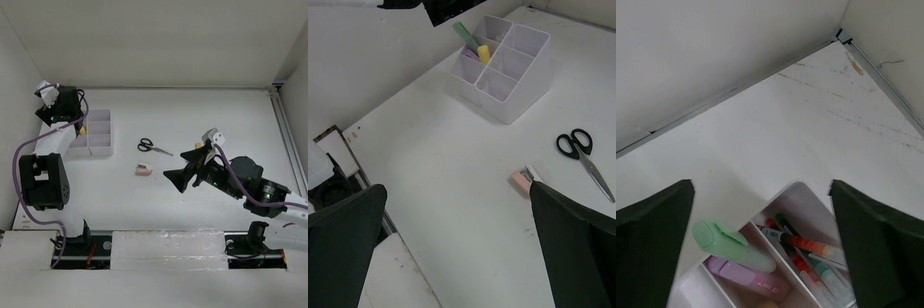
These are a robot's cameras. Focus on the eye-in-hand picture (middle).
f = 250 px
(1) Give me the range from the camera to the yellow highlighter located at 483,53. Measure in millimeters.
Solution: Maybe 550 mm.
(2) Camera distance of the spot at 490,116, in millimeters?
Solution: It's roughly 588 mm from the lens.
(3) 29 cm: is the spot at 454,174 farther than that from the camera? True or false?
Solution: true
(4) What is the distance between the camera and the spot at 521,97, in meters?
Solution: 0.526 m or so.
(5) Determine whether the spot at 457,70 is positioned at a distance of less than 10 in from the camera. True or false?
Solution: false
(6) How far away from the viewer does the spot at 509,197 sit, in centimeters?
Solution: About 46.2 cm from the camera.
